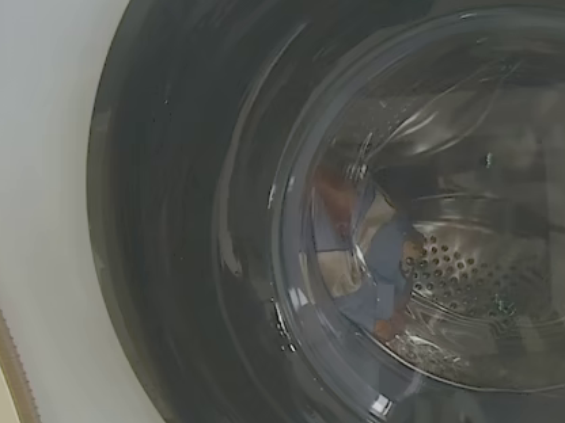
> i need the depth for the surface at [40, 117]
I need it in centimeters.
Approx. 45.5 cm
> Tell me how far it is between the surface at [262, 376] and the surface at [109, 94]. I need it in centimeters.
Approx. 18.8 cm
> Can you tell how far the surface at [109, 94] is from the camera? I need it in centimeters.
Approx. 38.8 cm
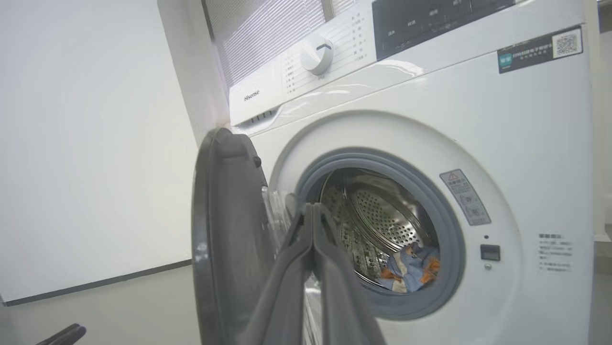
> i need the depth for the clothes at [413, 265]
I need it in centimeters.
Approx. 47.7 cm
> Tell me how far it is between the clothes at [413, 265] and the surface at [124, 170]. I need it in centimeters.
Approx. 140.6 cm
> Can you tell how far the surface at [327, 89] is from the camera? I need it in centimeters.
Approx. 37.9 cm
